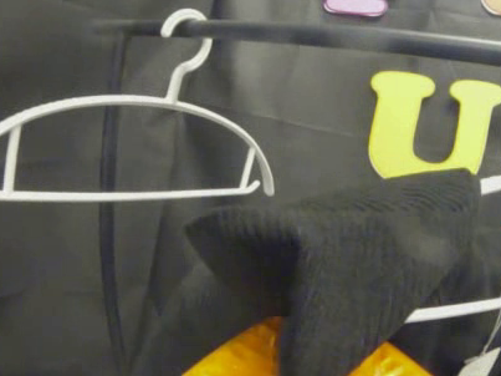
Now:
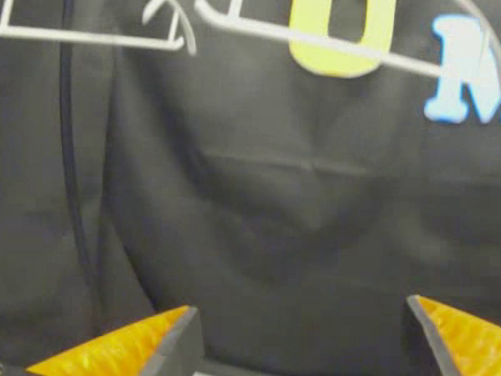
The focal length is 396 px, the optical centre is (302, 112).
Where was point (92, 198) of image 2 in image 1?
[131, 285]
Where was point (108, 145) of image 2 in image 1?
[155, 231]
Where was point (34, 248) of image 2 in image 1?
[61, 328]
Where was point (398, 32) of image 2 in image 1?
[490, 148]
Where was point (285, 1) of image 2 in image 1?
[368, 102]
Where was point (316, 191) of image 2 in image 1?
hidden
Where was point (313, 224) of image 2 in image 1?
hidden
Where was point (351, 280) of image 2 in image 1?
out of view
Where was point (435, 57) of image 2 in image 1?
out of view
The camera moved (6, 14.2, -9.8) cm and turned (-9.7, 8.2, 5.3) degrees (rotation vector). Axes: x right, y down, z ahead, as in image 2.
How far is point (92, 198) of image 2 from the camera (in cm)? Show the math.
In image 1: (131, 285)
Lens distortion: too large to triangulate
Estimated depth: about 102.7 cm
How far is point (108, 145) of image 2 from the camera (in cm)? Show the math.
In image 1: (155, 231)
Lens distortion: too large to triangulate
Estimated depth: about 110.9 cm
